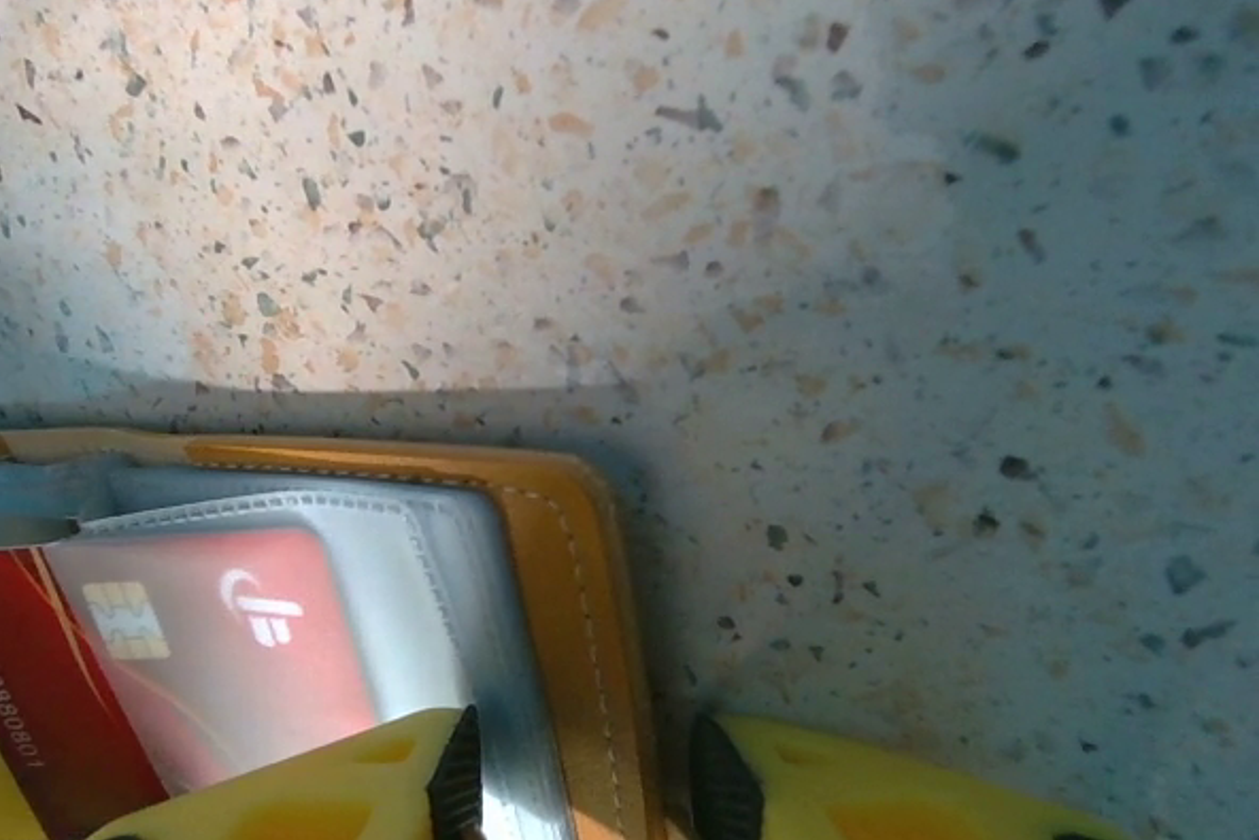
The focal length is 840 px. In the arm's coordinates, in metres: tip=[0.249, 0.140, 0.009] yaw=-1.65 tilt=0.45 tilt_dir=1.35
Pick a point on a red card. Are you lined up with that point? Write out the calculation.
Red card: pixel (18, 649)
Going straight down, the gripper lands at: (593, 749)
Error right in the image ≈ -0.076 m
Error up in the image ≈ 0.001 m
Image right, in the arm's axes = (cos(yaw), sin(yaw)) = (cos(-1.65), sin(-1.65)) = (-0.079, -0.997)
Image up, in the arm's axes = (-sin(yaw), cos(yaw)) = (0.997, -0.079)
Move = error right * image right + error up * image up = -0.076 * (-0.079, -0.997) + 0.001 * (0.997, -0.079) = (0.007, 0.076) m
Goal = tip + move = (0.249, 0.140) + (0.007, 0.076) = (0.256, 0.216) m
Distance to move = sqrt(0.007^2 + 0.076^2) = 0.076 m
Lined up (within 0.02 m)? 0.076 >= 0.02, so no
